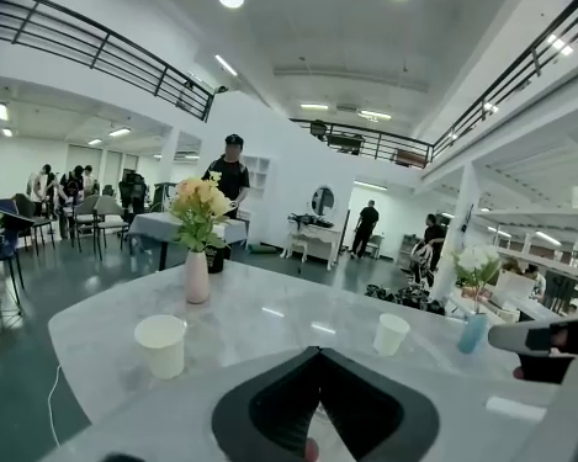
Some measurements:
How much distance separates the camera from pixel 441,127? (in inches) Pixel 441,127 sits 190.3 in from the camera.
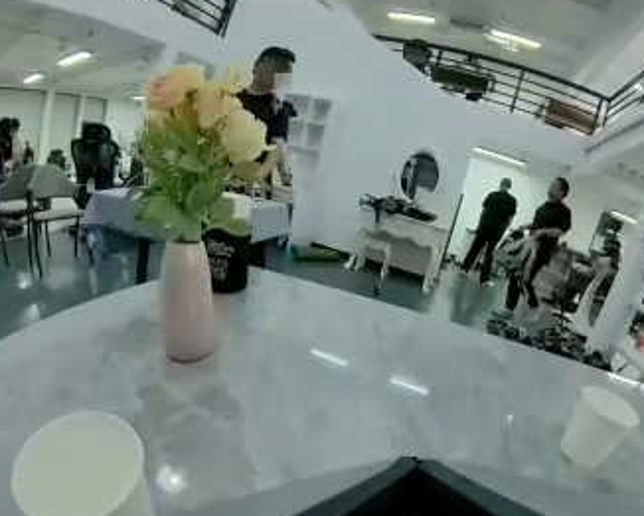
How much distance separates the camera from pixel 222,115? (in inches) Pixel 222,115 sits 12.1 in from the camera.
